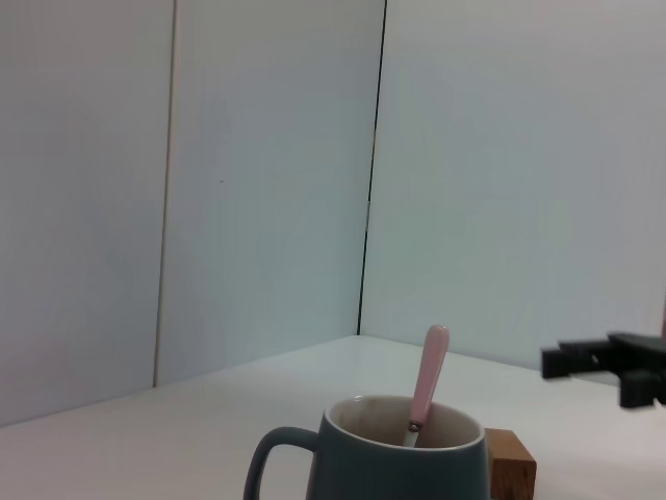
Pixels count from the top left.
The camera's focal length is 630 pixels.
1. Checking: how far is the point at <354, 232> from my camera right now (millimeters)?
960mm
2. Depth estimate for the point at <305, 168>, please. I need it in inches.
32.6in
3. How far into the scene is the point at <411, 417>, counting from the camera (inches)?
13.4in
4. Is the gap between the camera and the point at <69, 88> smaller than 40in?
Yes
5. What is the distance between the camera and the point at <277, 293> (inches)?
31.7in
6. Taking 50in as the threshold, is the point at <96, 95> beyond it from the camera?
No
